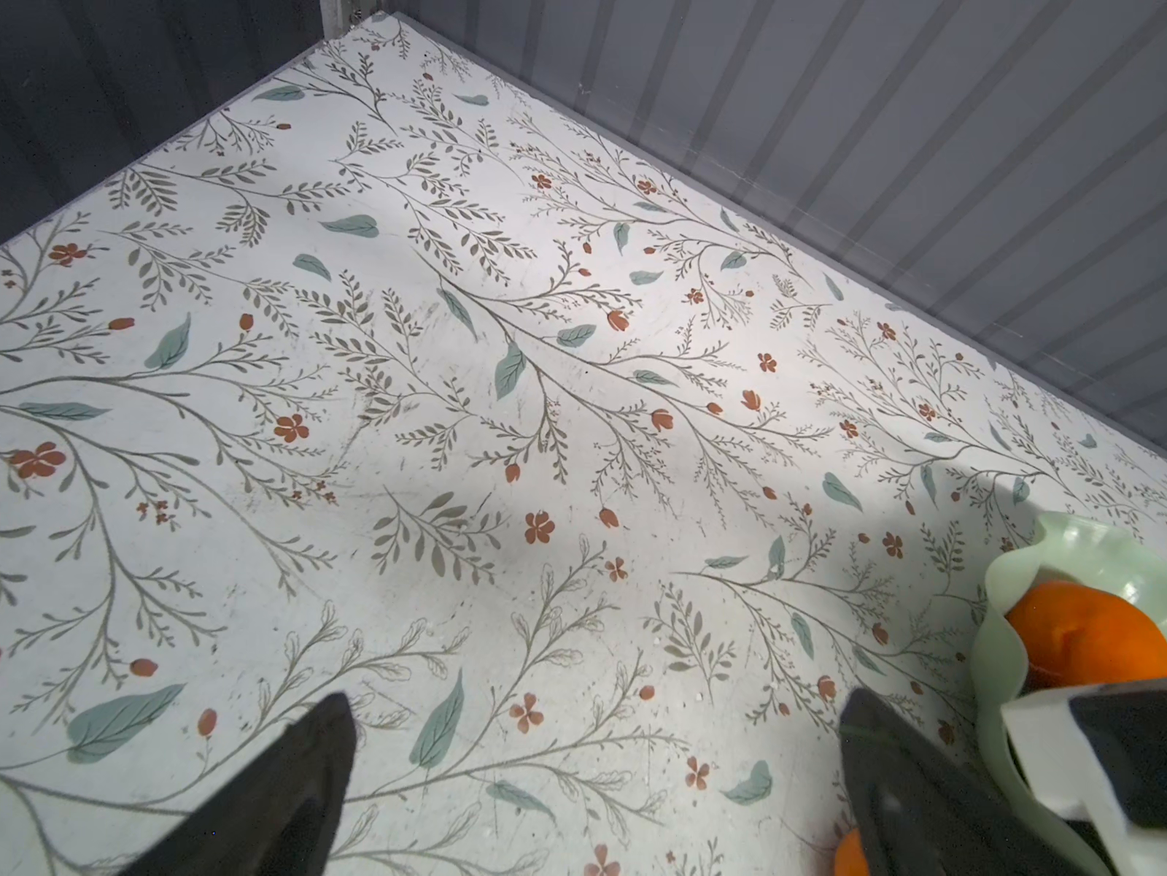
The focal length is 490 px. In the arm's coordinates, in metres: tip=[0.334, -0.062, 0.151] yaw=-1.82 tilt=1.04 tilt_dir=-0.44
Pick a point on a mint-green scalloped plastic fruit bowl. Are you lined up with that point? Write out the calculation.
Mint-green scalloped plastic fruit bowl: at (1084, 552)
Going straight down, the gripper lands at: (493, 741)
Gap right in the picture ≈ 0.336 m
Gap up in the picture ≈ 0.088 m
Picture right, in the arm's axes = (cos(yaw), sin(yaw)) = (cos(-1.82), sin(-1.82)) = (-0.247, -0.969)
Picture up, in the arm's axes = (-sin(yaw), cos(yaw)) = (0.969, -0.247)
Move = gap right * picture right + gap up * picture up = 0.336 * (-0.247, -0.969) + 0.088 * (0.969, -0.247) = (0.002, -0.347) m
Target = tip + move = (0.334, -0.062) + (0.002, -0.347) = (0.336, -0.409) m
Distance to move = sqrt(0.002^2 + (-0.347)^2) = 0.347 m
Lined up (within 0.02 m)? 0.347 >= 0.02, so no
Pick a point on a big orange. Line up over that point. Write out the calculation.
Big orange: at (1089, 636)
Going straight down, the gripper lands at: (493, 741)
Gap right in the picture ≈ 0.293 m
Gap up in the picture ≈ 0.041 m
Picture right, in the arm's axes = (cos(yaw), sin(yaw)) = (cos(-1.82), sin(-1.82)) = (-0.247, -0.969)
Picture up, in the arm's axes = (-sin(yaw), cos(yaw)) = (0.969, -0.247)
Move = gap right * picture right + gap up * picture up = 0.293 * (-0.247, -0.969) + 0.041 * (0.969, -0.247) = (-0.033, -0.294) m
Target = tip + move = (0.334, -0.062) + (-0.033, -0.294) = (0.301, -0.356) m
Distance to move = sqrt((-0.033)^2 + (-0.294)^2) = 0.296 m
Lined up already (within 0.02 m)? 0.296 >= 0.02, so no
